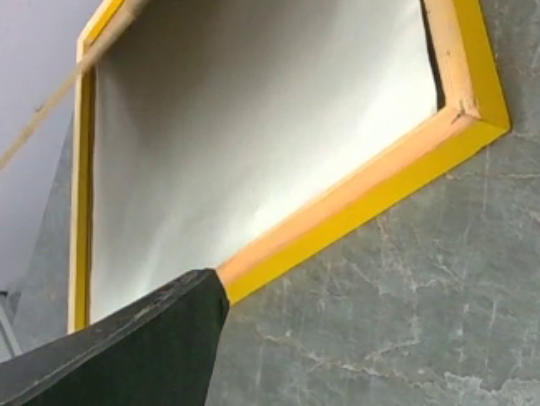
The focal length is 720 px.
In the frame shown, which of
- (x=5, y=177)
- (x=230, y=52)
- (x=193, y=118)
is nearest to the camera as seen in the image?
(x=230, y=52)

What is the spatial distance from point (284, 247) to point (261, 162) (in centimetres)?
7.0

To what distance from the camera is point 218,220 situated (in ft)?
1.51

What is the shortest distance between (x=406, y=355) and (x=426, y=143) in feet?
0.30

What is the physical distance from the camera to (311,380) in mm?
365

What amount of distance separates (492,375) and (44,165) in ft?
2.24

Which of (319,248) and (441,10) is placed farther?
(319,248)

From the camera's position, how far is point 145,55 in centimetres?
61.4

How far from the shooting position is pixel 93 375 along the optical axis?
0.329ft

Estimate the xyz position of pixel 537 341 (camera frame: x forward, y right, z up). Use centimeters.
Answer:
(25.1, 9.8, -5.1)

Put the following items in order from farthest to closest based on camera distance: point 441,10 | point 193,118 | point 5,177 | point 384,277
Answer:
1. point 5,177
2. point 193,118
3. point 384,277
4. point 441,10

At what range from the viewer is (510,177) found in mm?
276

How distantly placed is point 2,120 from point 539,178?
679mm

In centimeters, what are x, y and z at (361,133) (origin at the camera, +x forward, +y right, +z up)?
(34.7, 4.5, 3.3)

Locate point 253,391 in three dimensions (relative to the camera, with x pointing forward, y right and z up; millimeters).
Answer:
(408, -7, -104)

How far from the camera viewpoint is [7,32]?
0.80 m

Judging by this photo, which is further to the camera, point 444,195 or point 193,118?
point 193,118

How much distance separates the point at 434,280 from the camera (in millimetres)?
303

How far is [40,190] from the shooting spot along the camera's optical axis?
2.842 ft

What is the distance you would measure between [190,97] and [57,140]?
0.37 metres

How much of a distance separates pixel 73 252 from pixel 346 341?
349mm

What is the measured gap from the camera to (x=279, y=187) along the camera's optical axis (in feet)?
1.32

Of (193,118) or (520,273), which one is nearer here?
(520,273)
